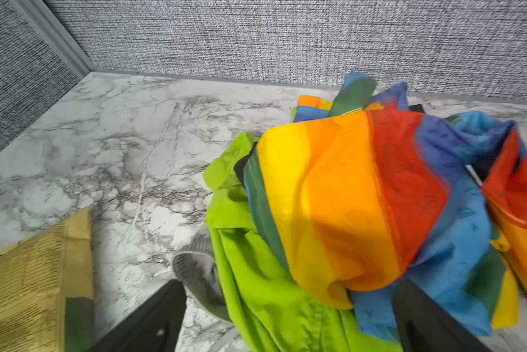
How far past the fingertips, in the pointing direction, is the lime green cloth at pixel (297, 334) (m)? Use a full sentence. The gripper's remaining advance to be level with the lime green cloth at pixel (297, 334) is 0.049 metres.
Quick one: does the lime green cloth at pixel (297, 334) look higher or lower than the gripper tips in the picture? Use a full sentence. The lime green cloth at pixel (297, 334) is lower in the picture.
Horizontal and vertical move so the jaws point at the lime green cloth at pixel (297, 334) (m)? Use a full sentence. For a straight-on approach to the lime green cloth at pixel (297, 334), shift the end effector 0.008 metres to the right and 0.122 metres down.
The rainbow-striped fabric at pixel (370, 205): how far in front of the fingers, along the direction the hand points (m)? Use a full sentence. To be level with the rainbow-striped fabric, the gripper must still advance 0.070 metres.
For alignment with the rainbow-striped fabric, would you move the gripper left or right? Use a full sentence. The side of the gripper that the rainbow-striped fabric is on is the right.
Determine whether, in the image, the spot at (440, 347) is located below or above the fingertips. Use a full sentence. The spot at (440, 347) appears below the fingertips in the image.
